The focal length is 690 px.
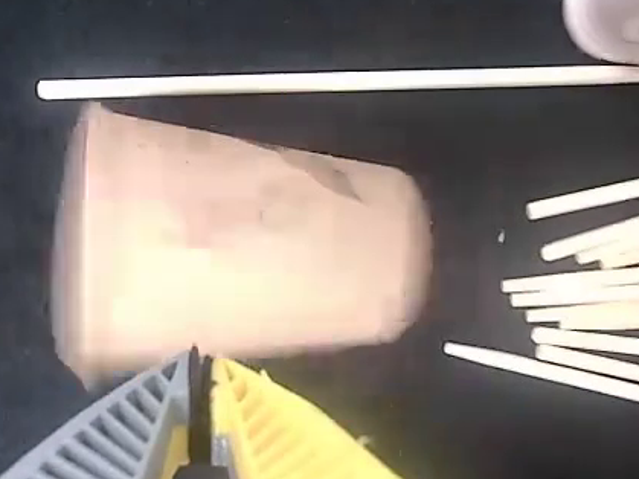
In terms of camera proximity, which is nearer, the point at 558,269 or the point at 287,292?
the point at 287,292

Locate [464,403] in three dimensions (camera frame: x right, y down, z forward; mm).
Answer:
(52, 59, 251)

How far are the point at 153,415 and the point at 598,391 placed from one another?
0.624 feet

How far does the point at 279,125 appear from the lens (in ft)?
0.748

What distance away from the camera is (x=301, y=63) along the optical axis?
0.736 ft

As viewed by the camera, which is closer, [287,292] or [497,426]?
[287,292]

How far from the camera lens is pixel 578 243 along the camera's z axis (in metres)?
0.241

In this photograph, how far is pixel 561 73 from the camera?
229mm

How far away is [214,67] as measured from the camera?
0.223m

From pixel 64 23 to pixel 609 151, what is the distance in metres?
0.180

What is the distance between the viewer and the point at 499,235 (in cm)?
23.9

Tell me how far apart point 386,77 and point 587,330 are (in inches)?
4.40

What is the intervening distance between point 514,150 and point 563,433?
104 mm

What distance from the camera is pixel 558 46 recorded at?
0.227 metres

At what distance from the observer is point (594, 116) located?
23.3 cm

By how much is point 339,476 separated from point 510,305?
0.518ft

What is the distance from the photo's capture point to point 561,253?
24.1cm

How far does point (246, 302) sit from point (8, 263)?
0.300 ft

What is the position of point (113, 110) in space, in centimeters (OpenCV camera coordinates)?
(-6.7, -4.2, 22.4)

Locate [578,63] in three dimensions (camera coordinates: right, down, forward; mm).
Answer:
(81, -55, 229)
